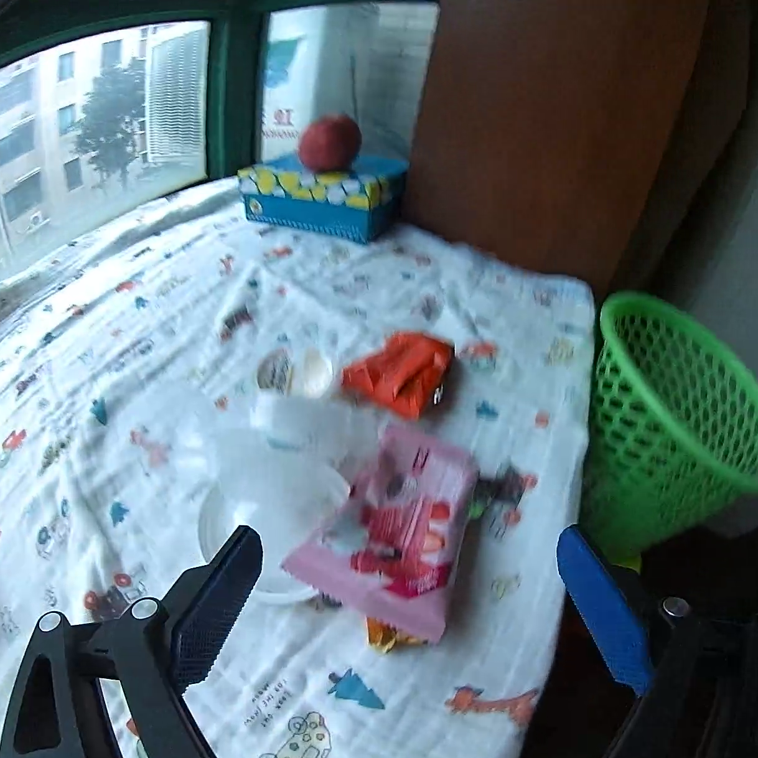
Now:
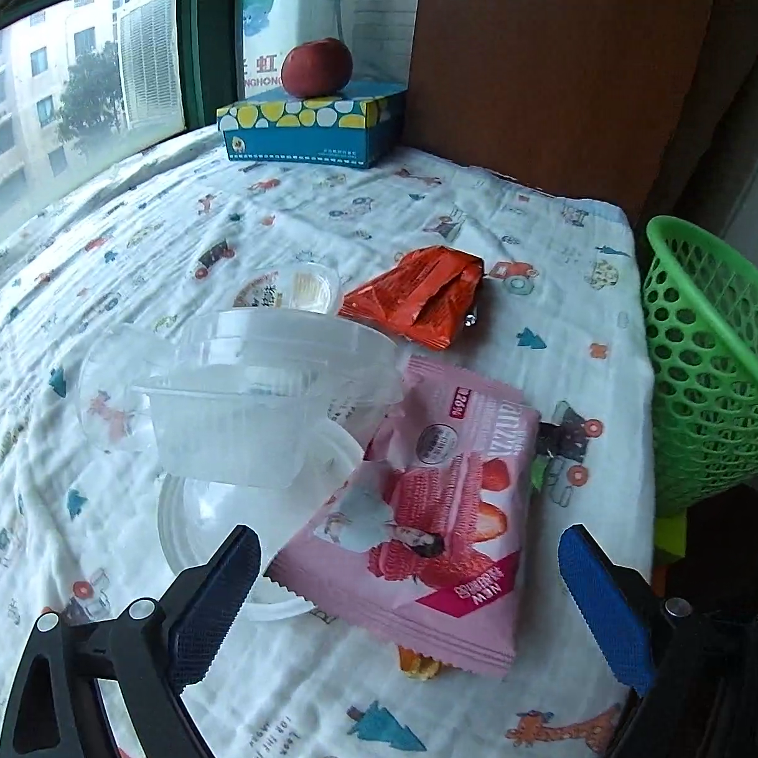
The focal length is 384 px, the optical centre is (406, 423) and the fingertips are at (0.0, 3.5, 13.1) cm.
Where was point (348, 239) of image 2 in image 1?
[348, 315]
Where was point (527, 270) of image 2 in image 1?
[492, 350]
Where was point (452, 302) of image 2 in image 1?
[424, 382]
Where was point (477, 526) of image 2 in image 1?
[424, 544]
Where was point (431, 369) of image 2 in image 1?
[402, 435]
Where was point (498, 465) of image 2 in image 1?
[443, 505]
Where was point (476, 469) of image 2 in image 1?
[427, 507]
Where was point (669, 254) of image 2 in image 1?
[616, 335]
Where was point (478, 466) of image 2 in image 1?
[429, 505]
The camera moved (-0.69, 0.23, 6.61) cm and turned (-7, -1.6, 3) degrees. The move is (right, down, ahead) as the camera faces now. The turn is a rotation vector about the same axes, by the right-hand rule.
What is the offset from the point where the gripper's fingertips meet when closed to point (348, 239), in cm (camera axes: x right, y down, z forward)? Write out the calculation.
Match in image 1: (348, 315)
Lens distortion: too large to triangulate
Depth by eye ~ 27.1 cm
Right of the camera ~ -4.5 cm
Down from the camera ~ -14.3 cm
From the fingertips = (right, down, depth) - fingertips = (-4.5, -14.3, 27.1) - (0.0, 3.5, 13.1) = (-4.5, -17.8, 14.0) cm
Between the fingers? no
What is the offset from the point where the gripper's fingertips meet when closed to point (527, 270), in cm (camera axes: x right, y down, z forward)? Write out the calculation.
Match in image 1: (492, 350)
Lens distortion: too large to triangulate
Depth by eye ~ 26.0 cm
Right of the camera ~ 9.0 cm
Down from the camera ~ -11.4 cm
From the fingertips = (right, down, depth) - fingertips = (9.0, -11.4, 26.0) - (0.0, 3.5, 13.1) = (9.0, -14.9, 12.9) cm
Between the fingers? no
